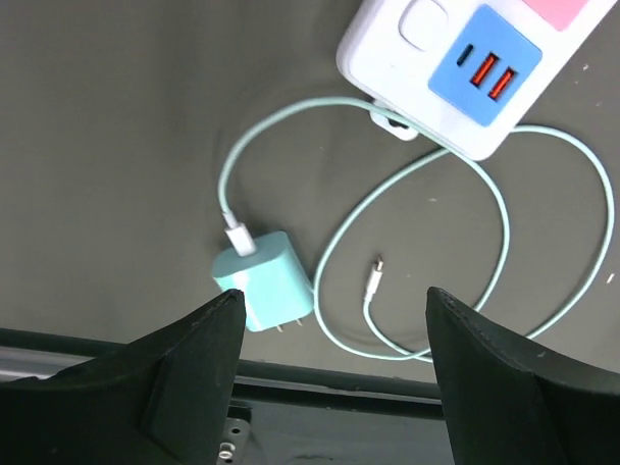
What forward advance puts the fingertips level with the power strip located at x=461, y=66 in metres? Digits only. 0.069
What forward advance puts the fingertips level with the plug located at x=263, y=267 in metres? Digits only. 0.039
Which way is the plug located at x=263, y=267, left or right of the gripper jaws? left
Left or right: where is the power strip located at x=461, y=66 relative to the jaws? right
